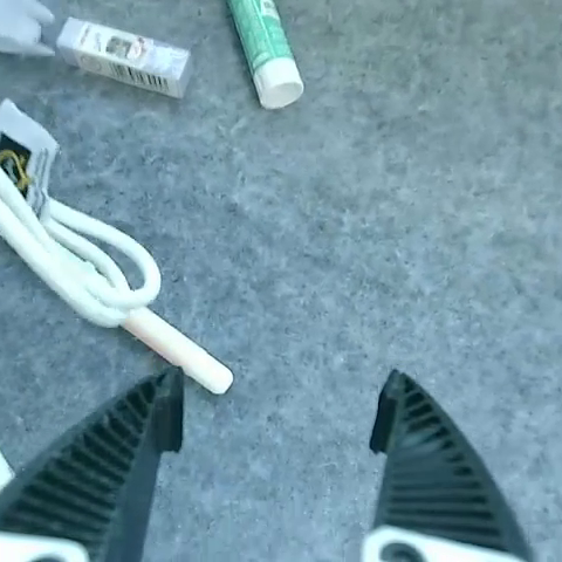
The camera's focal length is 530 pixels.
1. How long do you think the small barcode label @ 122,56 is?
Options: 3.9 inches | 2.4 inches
2.4 inches
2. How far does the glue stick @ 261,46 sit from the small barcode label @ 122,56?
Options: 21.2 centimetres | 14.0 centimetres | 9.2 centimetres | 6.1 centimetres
6.1 centimetres
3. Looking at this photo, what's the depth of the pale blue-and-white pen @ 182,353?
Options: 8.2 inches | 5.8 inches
8.2 inches
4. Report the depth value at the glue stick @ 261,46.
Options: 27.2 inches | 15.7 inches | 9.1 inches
9.1 inches
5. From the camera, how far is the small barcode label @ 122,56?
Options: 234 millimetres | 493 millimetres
234 millimetres
